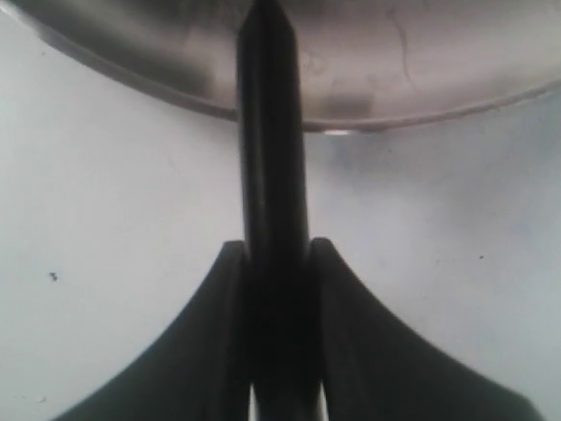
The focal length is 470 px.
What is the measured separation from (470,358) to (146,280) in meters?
0.120

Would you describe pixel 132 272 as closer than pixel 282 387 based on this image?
No

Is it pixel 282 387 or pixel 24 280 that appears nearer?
pixel 282 387

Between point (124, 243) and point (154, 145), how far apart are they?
0.037 metres

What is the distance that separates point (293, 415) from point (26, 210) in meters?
0.115

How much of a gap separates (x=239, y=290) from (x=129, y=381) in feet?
0.111

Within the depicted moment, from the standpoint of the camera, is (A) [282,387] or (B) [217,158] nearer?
(A) [282,387]

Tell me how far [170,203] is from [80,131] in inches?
1.46

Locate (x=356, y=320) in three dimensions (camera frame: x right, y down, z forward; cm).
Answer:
(1.3, 1.9, 8.4)

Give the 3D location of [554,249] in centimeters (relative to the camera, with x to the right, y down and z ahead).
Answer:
(9.3, 1.3, 16.3)

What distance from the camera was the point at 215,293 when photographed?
9.6 centimetres

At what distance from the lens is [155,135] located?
15.3cm

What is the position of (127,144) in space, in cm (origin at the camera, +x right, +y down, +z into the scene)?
(-5.0, -2.2, 15.4)

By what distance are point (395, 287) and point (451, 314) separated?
0.023 meters

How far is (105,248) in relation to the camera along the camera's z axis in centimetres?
16.6

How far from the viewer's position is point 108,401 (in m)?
0.065

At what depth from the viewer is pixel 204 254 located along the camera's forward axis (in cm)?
16.6

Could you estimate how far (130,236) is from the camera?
0.164m

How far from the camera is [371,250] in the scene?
0.165 metres

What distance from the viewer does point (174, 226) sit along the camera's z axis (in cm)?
16.3

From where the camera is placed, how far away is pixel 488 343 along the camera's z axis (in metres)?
0.174
